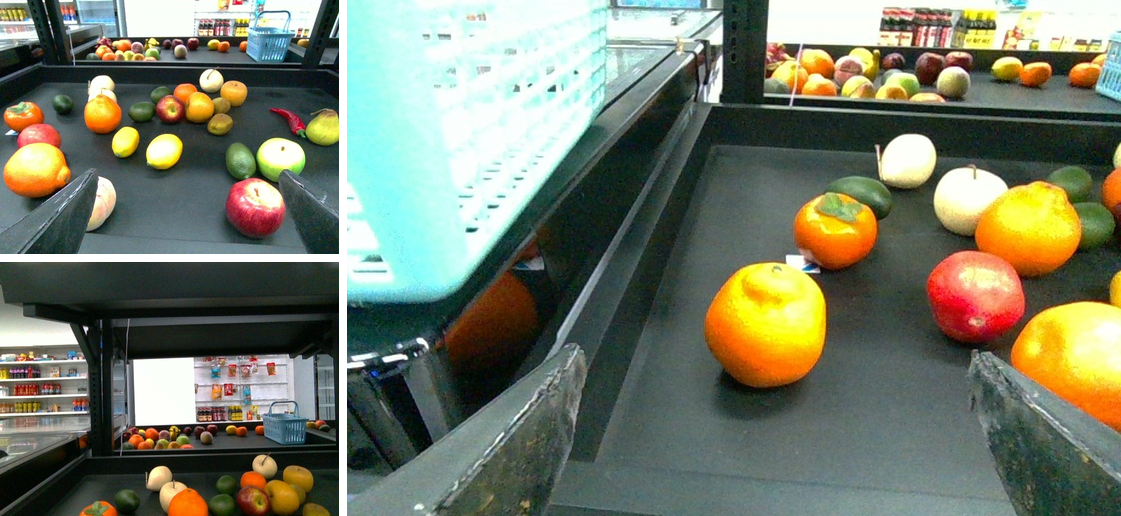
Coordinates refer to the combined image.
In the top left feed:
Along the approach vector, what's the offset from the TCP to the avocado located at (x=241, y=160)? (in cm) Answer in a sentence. Along where the gripper points, the separation between its tips and the avocado located at (x=241, y=160) is 25.0 centimeters.
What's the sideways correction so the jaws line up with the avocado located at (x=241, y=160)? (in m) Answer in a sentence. Laterally, the avocado located at (x=241, y=160) lies away from the gripper tips by 0.131 meters to the right.
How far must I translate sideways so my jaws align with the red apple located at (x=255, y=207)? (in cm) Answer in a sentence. For the fingers to line up with the red apple located at (x=255, y=207), the hand should shift 10.8 centimeters to the right.
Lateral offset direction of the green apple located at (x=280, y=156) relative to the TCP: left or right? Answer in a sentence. With respect to the fingers, the green apple located at (x=280, y=156) is located on the right.
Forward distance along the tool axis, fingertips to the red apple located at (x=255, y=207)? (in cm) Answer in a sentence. Along the tool axis, the red apple located at (x=255, y=207) sits beyond the tool tip by 11.7 centimeters.
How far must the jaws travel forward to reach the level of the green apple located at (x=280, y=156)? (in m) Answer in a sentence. Looking down the gripper's axis, the fingertips are behind the green apple located at (x=280, y=156) by 0.240 meters.
